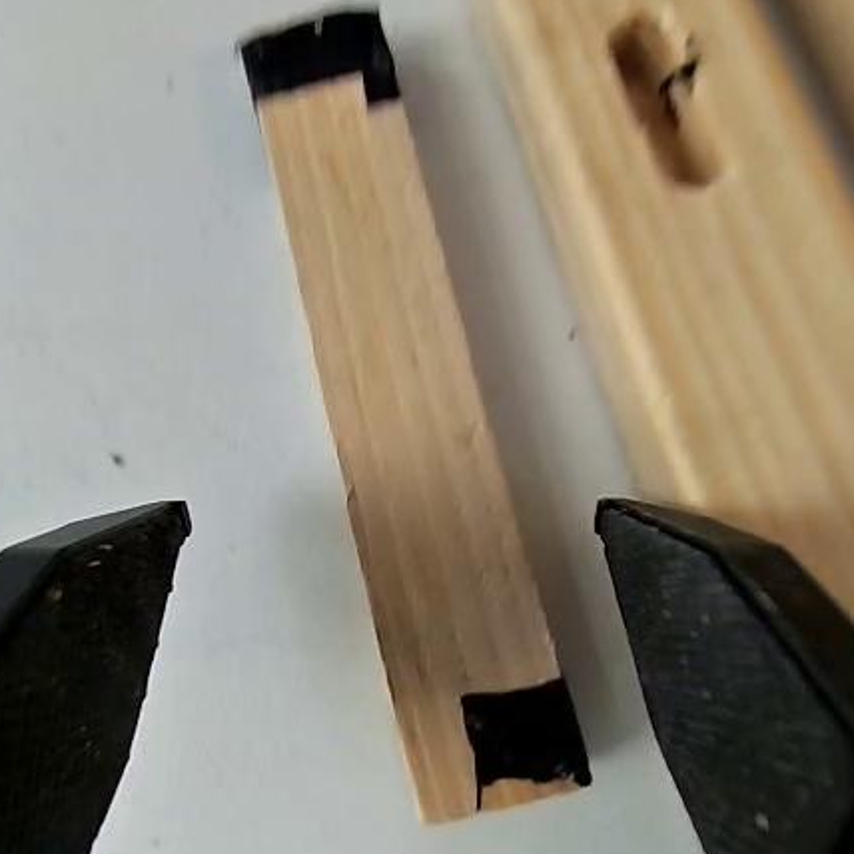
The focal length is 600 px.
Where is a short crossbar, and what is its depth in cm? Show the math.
Pixel: (338, 260)
Opposite edges: (301, 25), (509, 804)
Span in pixels = sqrt((509 - 301)^2 + (804 - 25)^2) = 806 px
True span ≈ 14.0 cm
Depth = focal length * true span / span in pixels = 600 * 14.0 / 806 = 10.4 cm
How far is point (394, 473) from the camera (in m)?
0.101
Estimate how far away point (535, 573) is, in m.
0.107
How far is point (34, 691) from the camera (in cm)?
6.3
